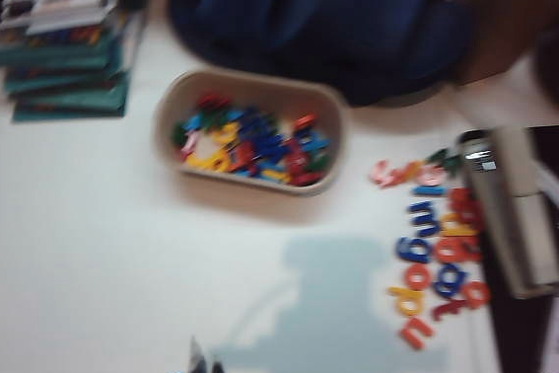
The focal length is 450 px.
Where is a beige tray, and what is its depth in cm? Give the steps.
Location: (293, 99)
Opposite edges: (155, 114), (343, 145)
Span in the image = √((343 - 155)² + (145 - 114)²) = 191 px
Actual span ≈ 18.8 cm
Distance from the camera = focal length · actual span / span in the image = 450 · 18.8 / 191 = 44.3 cm
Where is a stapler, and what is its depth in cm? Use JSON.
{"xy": [505, 173], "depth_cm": 40.6}
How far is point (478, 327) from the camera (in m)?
0.413
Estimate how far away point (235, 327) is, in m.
0.425
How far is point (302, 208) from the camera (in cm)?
46.0
